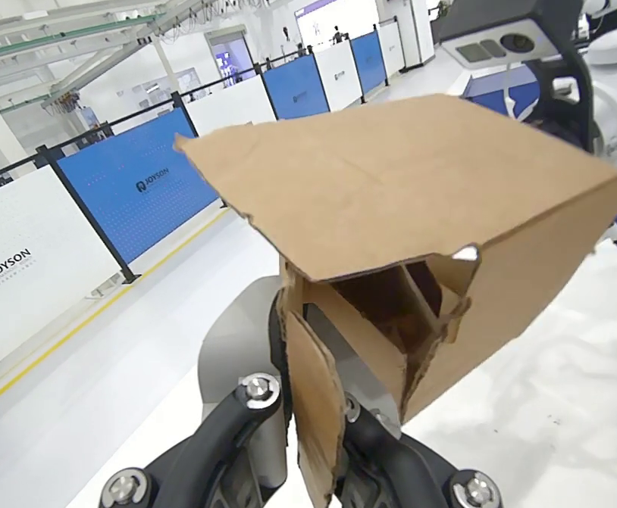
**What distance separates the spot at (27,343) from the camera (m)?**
Its depth is about 2.37 m.

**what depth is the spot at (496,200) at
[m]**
I'd estimate 0.10 m.

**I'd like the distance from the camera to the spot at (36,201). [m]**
The camera is 2.41 m from the spot at (36,201).

